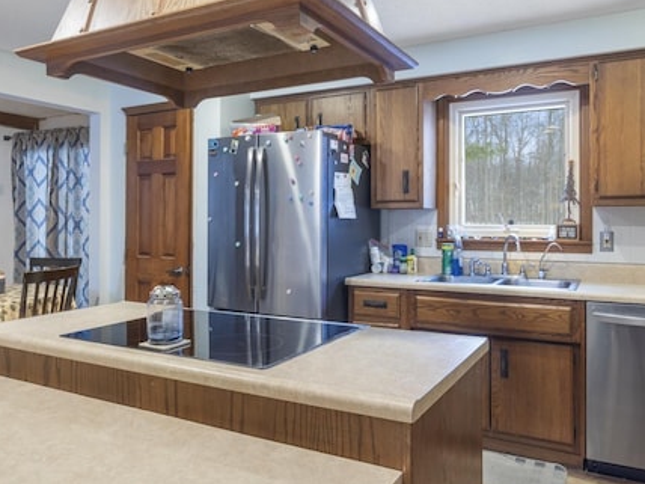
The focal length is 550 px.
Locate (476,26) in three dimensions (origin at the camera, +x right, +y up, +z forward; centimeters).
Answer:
(88, 122, 306)

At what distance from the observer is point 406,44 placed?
338 cm

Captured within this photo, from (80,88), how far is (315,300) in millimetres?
2463

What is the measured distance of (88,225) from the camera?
4.98 m

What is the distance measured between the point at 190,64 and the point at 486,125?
7.43 feet

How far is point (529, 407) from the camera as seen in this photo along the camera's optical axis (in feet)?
9.27

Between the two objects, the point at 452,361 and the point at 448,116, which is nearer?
the point at 452,361

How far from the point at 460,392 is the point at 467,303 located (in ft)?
5.41

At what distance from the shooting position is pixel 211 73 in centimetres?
194

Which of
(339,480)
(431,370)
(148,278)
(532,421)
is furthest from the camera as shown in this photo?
(148,278)

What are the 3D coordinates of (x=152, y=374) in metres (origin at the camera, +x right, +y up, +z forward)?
(-0.41, -0.32, 1.32)

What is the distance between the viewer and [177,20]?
129 centimetres

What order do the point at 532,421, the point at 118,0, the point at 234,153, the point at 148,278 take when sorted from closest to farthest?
the point at 118,0, the point at 532,421, the point at 234,153, the point at 148,278

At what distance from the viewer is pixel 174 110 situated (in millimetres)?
3905

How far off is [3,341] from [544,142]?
118 inches

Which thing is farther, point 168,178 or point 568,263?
point 168,178

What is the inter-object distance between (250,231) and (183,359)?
2.02 metres

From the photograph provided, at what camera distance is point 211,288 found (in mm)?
3489

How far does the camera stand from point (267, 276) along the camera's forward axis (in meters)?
3.26

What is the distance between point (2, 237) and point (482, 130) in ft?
16.9

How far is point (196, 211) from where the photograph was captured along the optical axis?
389 centimetres

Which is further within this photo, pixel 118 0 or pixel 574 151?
pixel 574 151

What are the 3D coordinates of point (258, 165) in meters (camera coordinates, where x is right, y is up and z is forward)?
(-0.38, 0.46, 3.27)
